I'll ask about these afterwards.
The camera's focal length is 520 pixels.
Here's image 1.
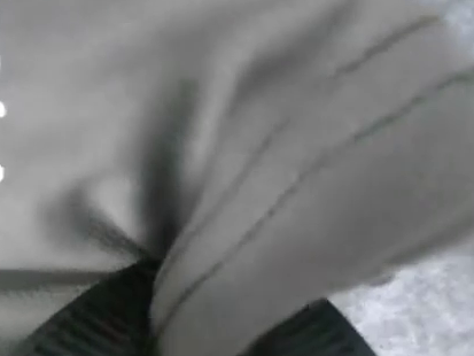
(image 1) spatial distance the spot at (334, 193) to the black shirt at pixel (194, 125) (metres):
0.029
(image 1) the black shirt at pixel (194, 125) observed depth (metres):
0.096
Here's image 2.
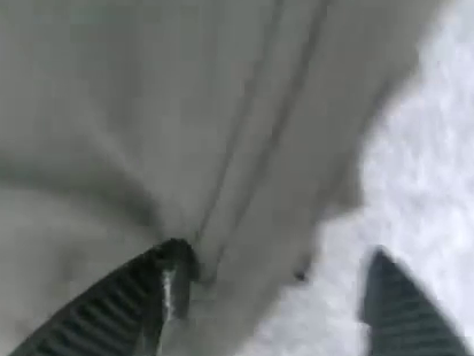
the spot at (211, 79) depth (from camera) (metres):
0.115
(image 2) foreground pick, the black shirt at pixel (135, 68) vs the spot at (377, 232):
black shirt at pixel (135, 68)
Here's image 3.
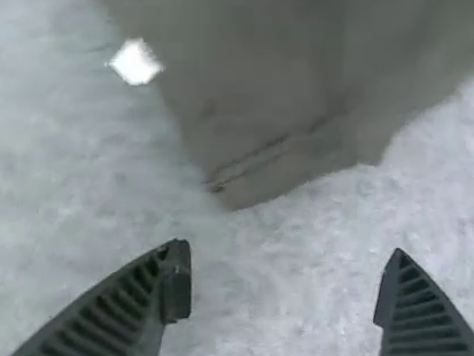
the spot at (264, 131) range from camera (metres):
0.232
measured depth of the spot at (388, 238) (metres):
0.276
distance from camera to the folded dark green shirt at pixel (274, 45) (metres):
0.225
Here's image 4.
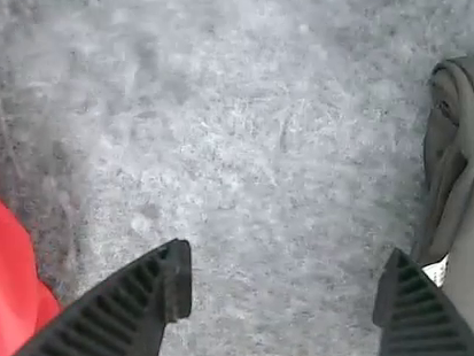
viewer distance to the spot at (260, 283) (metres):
0.237
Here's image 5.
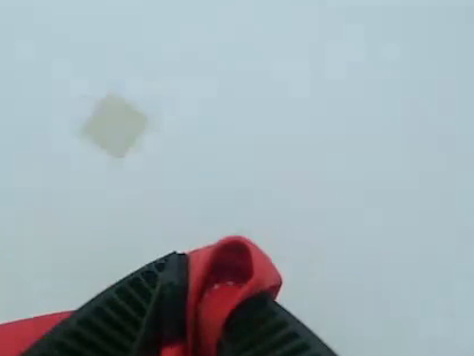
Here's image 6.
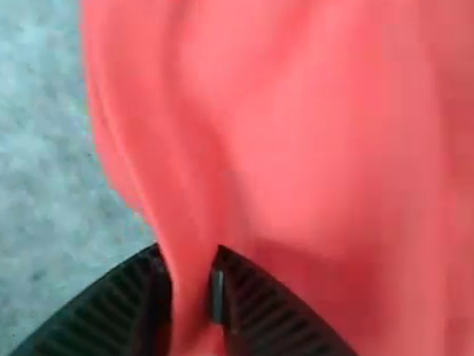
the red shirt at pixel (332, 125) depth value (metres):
0.119
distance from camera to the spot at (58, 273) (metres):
0.136
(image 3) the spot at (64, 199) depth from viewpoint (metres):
0.256
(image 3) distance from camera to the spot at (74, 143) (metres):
0.250
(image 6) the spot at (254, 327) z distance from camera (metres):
0.099
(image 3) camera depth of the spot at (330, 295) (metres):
0.280
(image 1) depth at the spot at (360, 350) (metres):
0.090
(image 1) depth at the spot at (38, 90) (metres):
0.093
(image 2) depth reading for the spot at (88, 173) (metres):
0.130
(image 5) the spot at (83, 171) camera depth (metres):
0.570
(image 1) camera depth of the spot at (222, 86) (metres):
0.092
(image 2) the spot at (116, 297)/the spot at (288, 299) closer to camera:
spot at (116, 297)
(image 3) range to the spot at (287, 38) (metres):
0.225
